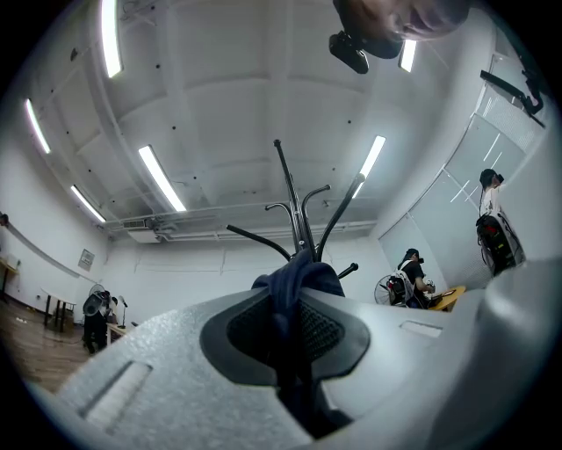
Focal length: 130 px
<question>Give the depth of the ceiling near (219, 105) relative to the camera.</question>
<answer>1.60 metres</answer>
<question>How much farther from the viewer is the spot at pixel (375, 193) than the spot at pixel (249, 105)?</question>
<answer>1.31 metres</answer>
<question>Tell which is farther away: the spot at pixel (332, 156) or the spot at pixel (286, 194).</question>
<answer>the spot at pixel (286, 194)</answer>
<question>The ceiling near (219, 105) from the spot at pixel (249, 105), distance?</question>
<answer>0.49 metres</answer>
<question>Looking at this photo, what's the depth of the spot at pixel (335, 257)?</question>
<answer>3.08 metres</answer>
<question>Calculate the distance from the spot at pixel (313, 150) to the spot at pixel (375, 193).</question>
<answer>2.03 metres</answer>
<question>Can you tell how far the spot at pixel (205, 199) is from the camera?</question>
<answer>3.01 metres</answer>
